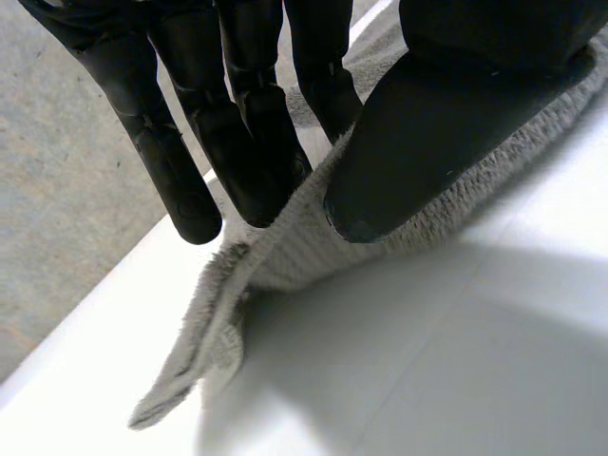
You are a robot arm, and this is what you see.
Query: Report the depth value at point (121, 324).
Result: Approximately 32.8 centimetres.
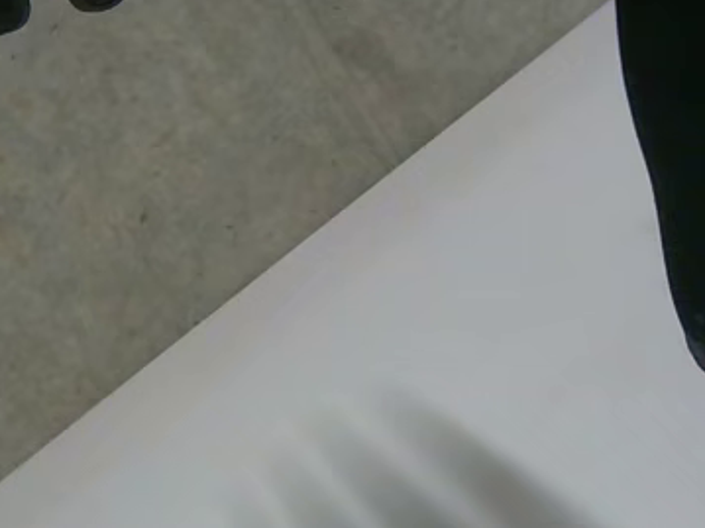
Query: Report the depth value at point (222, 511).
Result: Approximately 34.8 centimetres.
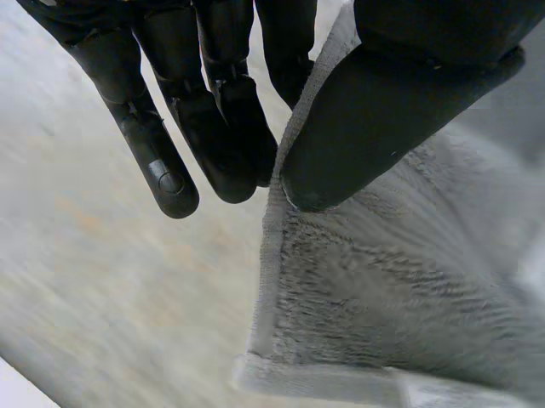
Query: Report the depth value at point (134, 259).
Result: Approximately 50.3 centimetres.
